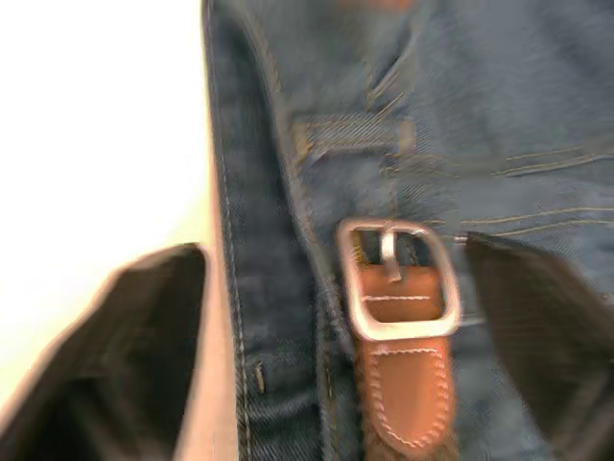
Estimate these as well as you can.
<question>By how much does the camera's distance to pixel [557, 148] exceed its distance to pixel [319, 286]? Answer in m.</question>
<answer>0.067</answer>
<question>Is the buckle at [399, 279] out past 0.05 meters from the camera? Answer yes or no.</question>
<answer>Yes</answer>
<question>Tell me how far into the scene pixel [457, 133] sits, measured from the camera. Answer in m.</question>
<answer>0.170</answer>
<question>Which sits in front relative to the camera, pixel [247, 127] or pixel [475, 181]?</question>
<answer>pixel [247, 127]</answer>
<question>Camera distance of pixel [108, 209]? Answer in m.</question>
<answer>0.118</answer>
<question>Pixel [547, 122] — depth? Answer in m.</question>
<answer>0.191</answer>
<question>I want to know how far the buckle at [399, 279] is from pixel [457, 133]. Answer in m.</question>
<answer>0.091</answer>
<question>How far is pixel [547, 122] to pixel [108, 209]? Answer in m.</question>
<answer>0.205</answer>
